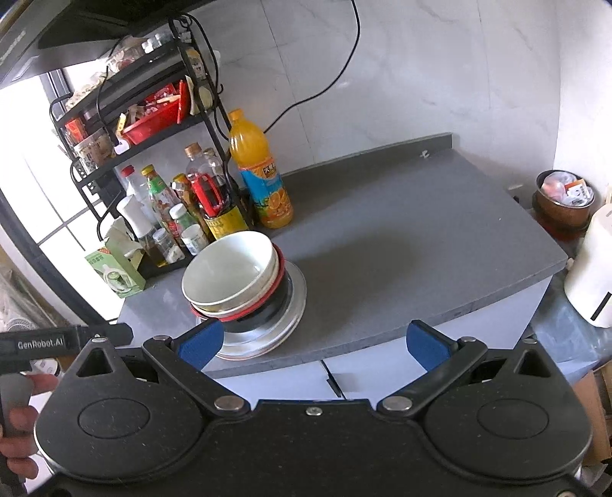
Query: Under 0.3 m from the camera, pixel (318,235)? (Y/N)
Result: N
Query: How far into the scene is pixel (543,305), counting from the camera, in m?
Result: 0.633 m
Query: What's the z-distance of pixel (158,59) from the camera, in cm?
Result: 45.4 cm
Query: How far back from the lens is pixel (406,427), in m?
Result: 0.048 m
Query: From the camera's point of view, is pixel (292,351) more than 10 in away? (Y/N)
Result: Y
